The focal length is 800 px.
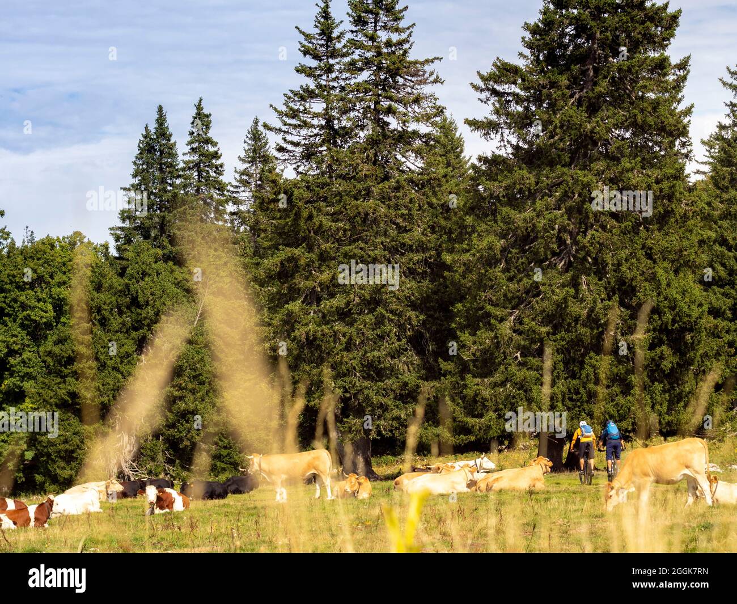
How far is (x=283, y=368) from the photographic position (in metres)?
29.1

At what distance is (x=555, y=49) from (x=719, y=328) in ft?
35.1

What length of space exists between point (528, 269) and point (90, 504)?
49.0 ft

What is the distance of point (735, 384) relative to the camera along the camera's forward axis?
32906 millimetres

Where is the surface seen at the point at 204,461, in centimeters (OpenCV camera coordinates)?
(-799, 778, 3897)

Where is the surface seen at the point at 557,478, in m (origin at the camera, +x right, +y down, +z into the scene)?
(5.14, 4.80, 21.73)

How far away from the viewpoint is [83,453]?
121ft

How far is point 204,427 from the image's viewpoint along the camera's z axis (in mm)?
39156

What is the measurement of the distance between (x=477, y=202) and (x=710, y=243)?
7.92 metres

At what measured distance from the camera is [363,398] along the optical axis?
28.2m

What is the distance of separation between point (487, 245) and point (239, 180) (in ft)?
111

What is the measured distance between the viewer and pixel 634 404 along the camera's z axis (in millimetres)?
23078

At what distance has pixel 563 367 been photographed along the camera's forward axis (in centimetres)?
2472

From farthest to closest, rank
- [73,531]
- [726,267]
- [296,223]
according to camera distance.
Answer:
1. [726,267]
2. [296,223]
3. [73,531]

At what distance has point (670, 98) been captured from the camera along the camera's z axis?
25.4m

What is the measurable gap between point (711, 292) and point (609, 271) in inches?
534

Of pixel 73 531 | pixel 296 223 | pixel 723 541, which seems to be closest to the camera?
pixel 723 541

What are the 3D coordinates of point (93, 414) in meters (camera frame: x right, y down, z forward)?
(-13.27, 5.44, 38.47)

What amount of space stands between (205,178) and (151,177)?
147 inches

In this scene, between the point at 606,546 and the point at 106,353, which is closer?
the point at 606,546

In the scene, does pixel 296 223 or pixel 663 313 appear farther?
pixel 296 223

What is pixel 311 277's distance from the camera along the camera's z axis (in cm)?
2944

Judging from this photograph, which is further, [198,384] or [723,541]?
[198,384]
